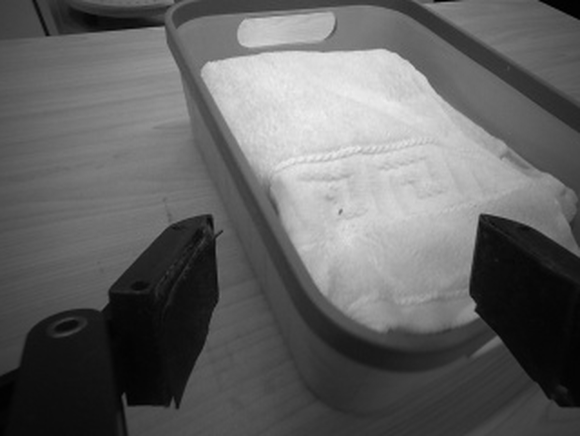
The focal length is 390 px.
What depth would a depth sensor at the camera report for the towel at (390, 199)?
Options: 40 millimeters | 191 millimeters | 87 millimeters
191 millimeters

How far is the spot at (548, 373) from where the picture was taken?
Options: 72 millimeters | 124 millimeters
72 millimeters

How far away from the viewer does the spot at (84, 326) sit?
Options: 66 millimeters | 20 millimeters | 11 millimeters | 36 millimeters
66 millimeters

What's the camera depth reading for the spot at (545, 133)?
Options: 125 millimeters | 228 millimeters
228 millimeters

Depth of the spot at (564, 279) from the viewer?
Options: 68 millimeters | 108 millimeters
68 millimeters

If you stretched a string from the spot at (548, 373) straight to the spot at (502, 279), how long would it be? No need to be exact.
21 millimeters

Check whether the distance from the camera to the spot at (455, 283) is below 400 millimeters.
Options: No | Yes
Yes

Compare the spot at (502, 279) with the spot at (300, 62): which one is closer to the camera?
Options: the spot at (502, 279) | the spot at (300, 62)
the spot at (502, 279)

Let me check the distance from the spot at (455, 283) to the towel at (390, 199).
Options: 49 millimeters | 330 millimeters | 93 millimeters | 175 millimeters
49 millimeters

